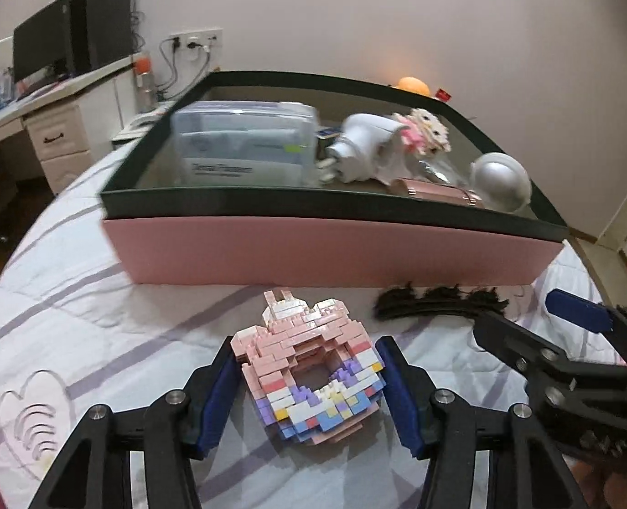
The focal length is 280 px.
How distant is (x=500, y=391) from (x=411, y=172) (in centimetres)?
17.4

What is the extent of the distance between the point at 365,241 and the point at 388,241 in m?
0.01

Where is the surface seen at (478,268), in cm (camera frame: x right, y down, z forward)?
(10.0, 0.7, 14.9)

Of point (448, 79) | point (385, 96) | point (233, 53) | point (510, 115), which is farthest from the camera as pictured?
point (510, 115)

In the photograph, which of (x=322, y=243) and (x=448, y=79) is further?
(x=448, y=79)

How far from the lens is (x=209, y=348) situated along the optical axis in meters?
0.12

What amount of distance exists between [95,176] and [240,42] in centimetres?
112.7

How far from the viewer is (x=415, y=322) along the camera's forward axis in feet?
0.46

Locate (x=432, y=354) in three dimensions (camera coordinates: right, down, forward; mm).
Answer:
(62, 50, 129)

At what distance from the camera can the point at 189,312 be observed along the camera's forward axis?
126 mm

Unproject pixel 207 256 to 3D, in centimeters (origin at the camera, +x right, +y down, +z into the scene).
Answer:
(-4.9, 0.1, 12.4)

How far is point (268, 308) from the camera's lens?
11.6 cm

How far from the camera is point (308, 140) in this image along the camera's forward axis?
6.48 inches

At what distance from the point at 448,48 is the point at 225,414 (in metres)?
1.49

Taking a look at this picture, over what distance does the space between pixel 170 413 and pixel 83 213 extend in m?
0.18

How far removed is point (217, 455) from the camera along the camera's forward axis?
0.08m

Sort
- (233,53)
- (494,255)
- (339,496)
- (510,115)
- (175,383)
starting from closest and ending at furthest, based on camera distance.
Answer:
1. (339,496)
2. (175,383)
3. (494,255)
4. (233,53)
5. (510,115)

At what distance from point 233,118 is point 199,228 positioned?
0.265ft

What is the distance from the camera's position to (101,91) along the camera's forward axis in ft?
2.20

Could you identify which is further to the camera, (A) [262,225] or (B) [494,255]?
(B) [494,255]

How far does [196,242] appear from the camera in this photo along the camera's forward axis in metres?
0.12

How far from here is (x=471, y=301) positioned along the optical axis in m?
0.15
